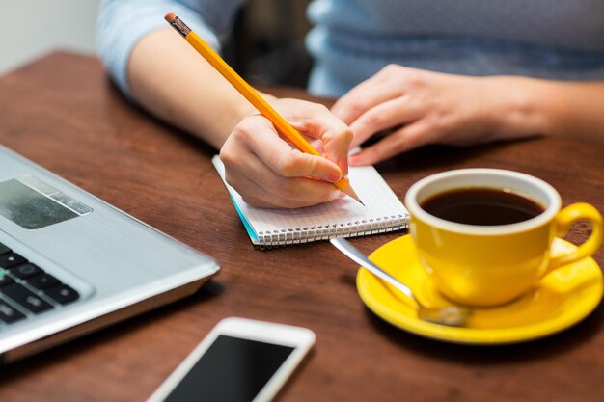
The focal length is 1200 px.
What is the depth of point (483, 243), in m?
0.680
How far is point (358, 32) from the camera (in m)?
1.171
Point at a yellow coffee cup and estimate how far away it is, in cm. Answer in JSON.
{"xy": [490, 244], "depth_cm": 67.9}
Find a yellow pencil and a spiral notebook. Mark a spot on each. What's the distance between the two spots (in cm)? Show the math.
Yellow pencil: pixel (250, 95), depth ≈ 81.8 cm
Spiral notebook: pixel (324, 213), depth ≈ 82.9 cm
Gap in the image plane ≈ 9.5 cm
Depth gap = 82.9 - 81.8 = 1.1 cm
Total distance = √(gap in the image plane² + depth gap²) = √(9.5² + 1.1²) = 9.6 cm
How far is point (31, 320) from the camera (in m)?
0.688
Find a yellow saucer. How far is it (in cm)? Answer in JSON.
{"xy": [482, 322], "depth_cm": 69.9}
